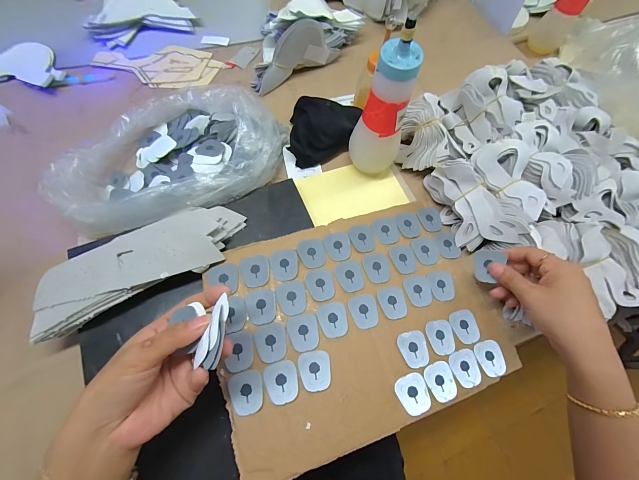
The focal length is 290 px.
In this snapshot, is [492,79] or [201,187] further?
[492,79]

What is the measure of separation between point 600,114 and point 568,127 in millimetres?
50

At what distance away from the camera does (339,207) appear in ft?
1.342

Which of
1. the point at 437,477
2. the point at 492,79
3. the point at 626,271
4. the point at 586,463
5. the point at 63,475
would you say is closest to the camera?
the point at 63,475

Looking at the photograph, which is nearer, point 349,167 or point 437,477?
point 349,167

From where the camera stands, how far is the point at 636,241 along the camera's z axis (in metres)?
0.353

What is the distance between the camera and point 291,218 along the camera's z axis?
0.390 metres

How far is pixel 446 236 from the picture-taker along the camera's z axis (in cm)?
40.0

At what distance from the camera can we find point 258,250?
0.355 m

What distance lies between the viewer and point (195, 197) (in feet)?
1.220

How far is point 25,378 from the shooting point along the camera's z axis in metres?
0.314

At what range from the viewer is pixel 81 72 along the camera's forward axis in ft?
1.633

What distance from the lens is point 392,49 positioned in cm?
29.2

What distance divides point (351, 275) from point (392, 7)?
0.524m

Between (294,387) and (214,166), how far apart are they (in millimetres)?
290

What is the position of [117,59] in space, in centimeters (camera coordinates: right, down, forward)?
(-36.3, -32.5, 51.4)

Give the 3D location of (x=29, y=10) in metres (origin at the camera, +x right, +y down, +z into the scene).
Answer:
(-0.615, -0.486, 0.605)

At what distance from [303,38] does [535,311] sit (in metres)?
0.497

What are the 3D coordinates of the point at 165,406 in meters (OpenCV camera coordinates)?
(-0.124, 0.134, 0.230)

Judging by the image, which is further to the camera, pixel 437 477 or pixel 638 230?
pixel 437 477

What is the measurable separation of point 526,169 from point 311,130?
0.314m

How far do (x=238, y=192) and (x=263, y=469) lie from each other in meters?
0.306

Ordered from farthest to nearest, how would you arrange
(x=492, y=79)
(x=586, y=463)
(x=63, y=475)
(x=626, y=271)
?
(x=492, y=79) → (x=626, y=271) → (x=586, y=463) → (x=63, y=475)
